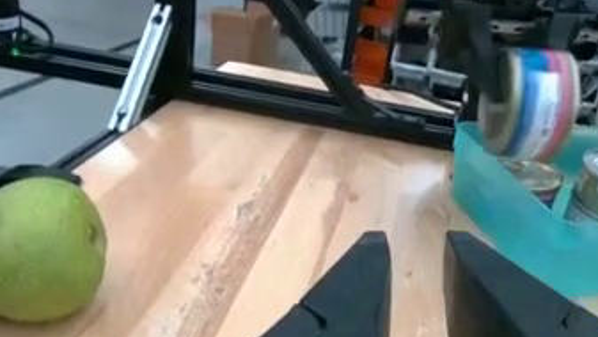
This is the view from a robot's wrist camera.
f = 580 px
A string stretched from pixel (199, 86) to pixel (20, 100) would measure 2432 millimeters.
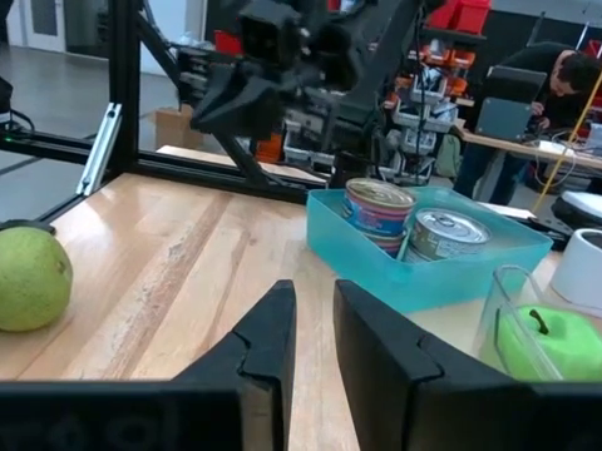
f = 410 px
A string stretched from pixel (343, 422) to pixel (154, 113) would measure 3501 millimeters.
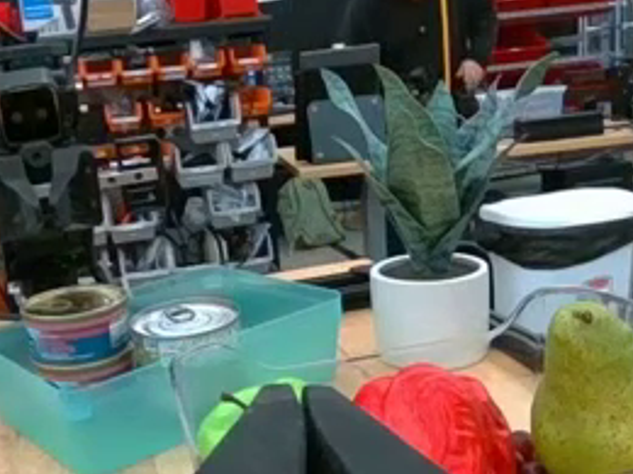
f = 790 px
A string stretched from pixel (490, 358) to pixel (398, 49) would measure 1899 millimeters.
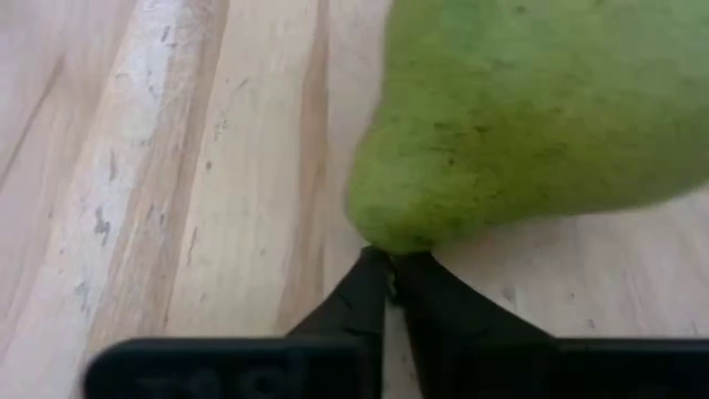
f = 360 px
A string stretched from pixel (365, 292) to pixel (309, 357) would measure 41 millimeters.
